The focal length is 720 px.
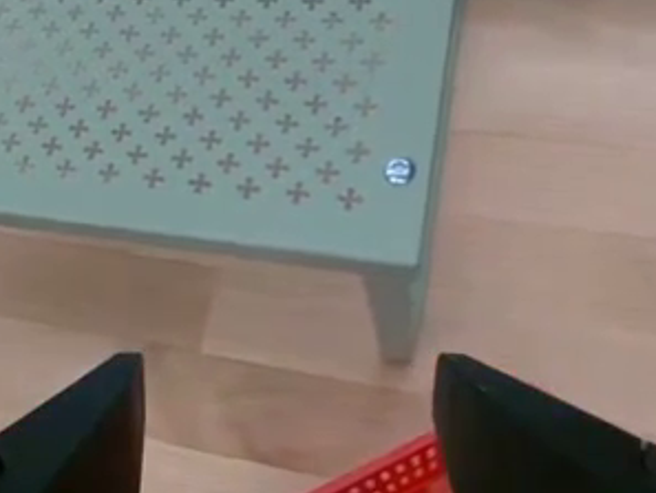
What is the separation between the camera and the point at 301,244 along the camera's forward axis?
212mm

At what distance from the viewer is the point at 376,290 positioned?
0.784ft

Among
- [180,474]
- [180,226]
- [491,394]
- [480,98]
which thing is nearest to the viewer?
[491,394]

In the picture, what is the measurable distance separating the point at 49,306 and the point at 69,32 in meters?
0.177

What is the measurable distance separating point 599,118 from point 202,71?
0.233 metres

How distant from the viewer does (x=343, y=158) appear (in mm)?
218

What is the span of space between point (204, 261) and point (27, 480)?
318mm

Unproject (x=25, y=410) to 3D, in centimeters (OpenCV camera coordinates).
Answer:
(-15.9, 8.6, 35.7)

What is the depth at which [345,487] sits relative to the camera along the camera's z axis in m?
0.282

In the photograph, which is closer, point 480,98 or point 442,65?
point 442,65

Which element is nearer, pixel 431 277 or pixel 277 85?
pixel 277 85

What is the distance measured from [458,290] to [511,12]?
16.4cm

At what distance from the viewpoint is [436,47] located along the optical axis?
0.227 meters

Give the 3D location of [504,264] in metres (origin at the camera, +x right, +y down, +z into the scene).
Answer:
(0.084, 0.009, 0.363)

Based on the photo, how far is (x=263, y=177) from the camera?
219 mm

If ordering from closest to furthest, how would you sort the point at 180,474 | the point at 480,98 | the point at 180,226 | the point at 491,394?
1. the point at 491,394
2. the point at 180,226
3. the point at 180,474
4. the point at 480,98

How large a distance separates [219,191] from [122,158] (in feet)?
0.121

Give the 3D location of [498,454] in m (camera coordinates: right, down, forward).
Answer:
(0.020, 0.025, 0.089)

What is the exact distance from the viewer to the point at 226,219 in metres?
0.217

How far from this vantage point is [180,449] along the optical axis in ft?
1.126

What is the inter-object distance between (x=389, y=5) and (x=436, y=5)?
1.4 centimetres

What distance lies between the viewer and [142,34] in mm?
245

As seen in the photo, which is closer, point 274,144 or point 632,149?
point 274,144
